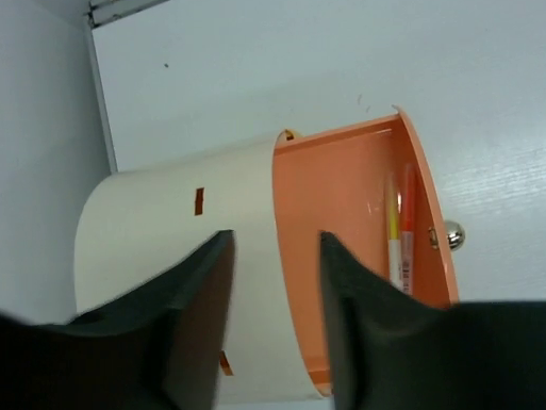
Input: I'd like to know the distance between the spot at [506, 159] and the spot at [46, 21].
[A] 0.361 m
[B] 0.681 m
[C] 2.427 m
[D] 1.286 m
Output: [B]
Input: Say how far the spot at [154, 245] is from the spot at [145, 20].
[A] 0.423 m
[B] 0.769 m
[C] 1.398 m
Output: [A]
Input: The spot at [154, 245] and the spot at [506, 159]: how much farther off is the second one?
[A] 0.161 m
[B] 0.493 m
[C] 0.092 m
[D] 0.282 m
Output: [A]
